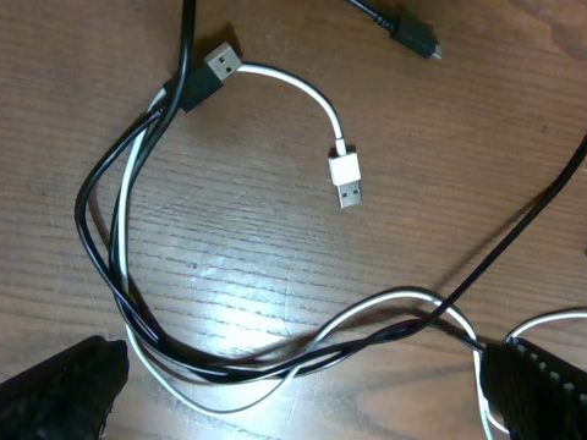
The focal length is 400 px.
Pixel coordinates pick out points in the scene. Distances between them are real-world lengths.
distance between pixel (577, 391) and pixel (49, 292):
21.9cm.
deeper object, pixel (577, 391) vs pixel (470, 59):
Pixel (470, 59).
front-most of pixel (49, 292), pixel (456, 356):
Pixel (49, 292).
